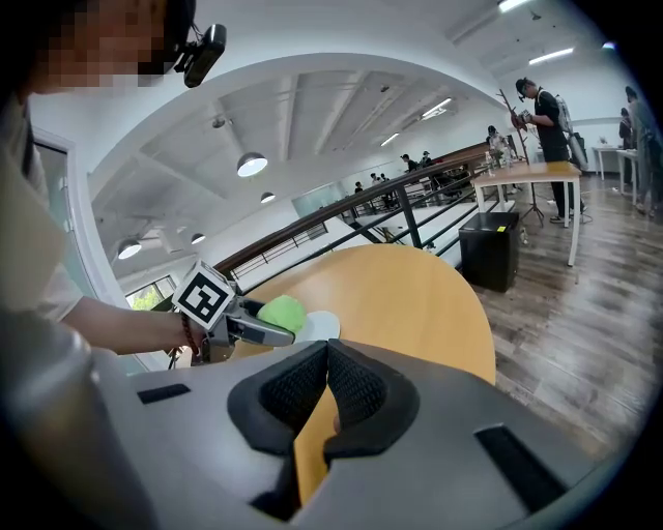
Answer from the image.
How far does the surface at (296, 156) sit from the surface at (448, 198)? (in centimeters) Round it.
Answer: 560cm
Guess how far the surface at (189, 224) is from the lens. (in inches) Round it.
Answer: 191in
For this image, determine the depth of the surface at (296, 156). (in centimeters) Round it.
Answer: 560cm
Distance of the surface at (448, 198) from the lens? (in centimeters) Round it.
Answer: 315cm
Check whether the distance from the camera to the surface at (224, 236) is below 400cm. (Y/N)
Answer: N
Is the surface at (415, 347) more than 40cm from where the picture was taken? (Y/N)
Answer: N
